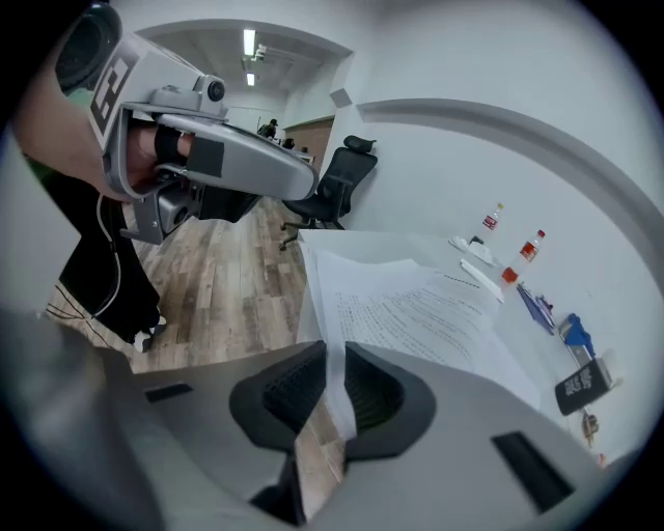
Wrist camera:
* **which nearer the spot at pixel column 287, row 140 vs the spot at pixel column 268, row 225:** The spot at pixel column 268, row 225
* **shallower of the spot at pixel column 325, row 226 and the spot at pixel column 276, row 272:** The spot at pixel column 276, row 272
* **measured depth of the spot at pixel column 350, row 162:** 5 feet
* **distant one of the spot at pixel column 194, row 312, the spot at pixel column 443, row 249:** The spot at pixel column 194, row 312
